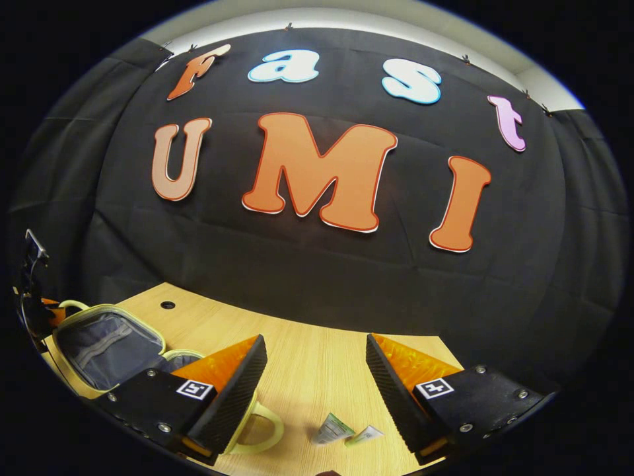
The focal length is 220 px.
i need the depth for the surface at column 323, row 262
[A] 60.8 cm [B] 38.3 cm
[A] 60.8 cm
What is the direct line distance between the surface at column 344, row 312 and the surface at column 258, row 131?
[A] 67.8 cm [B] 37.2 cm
[A] 67.8 cm
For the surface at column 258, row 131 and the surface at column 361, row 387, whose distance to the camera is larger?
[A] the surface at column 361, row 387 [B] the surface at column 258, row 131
[B] the surface at column 258, row 131
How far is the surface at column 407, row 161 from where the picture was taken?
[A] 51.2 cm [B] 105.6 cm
[A] 51.2 cm
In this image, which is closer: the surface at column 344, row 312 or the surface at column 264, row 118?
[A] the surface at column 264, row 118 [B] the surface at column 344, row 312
[A] the surface at column 264, row 118
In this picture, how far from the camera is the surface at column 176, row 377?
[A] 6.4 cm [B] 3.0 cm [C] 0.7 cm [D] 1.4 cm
[A] 6.4 cm
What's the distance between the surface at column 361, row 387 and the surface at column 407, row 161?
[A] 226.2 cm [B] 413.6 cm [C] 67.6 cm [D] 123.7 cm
[C] 67.6 cm
